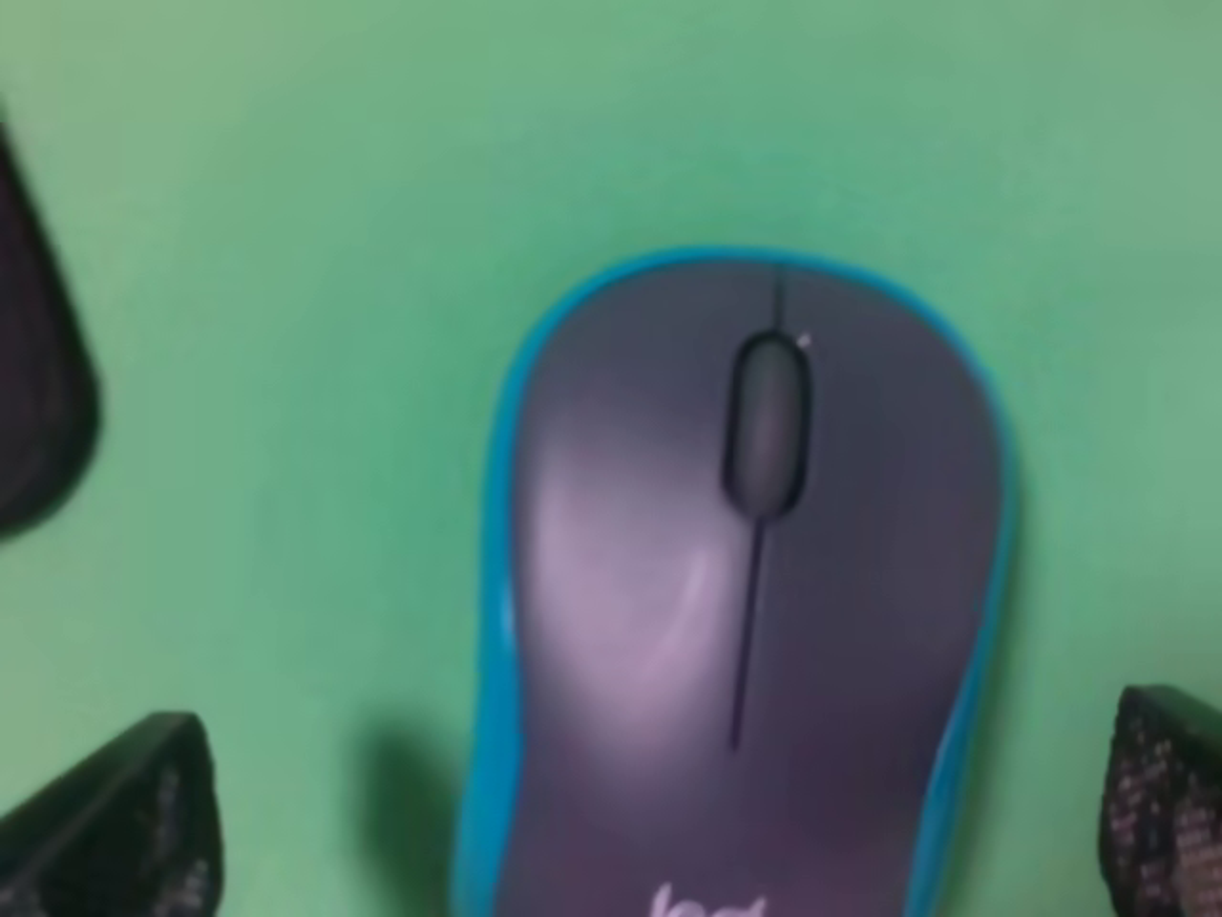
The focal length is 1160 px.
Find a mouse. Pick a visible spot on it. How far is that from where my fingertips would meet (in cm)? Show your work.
Where the fingertips would meet: at (639, 749), depth: about 12.0 cm
Mouse: at (749, 497), depth: about 12.1 cm
Forward = object depth - fingertip depth = 12.1 - 12.0 = 0.1 cm
Right of the fingertips: about 1.2 cm
Down from the fingertips: about -2.6 cm
Straight-line distance = sqrt(forward^2 + right^2 + down^2) = sqrt(0.1^2 + 1.2^2 + (-2.6)^2) = 2.9 cm
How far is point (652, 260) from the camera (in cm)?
14.0
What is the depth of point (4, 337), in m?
0.15
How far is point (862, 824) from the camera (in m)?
0.12
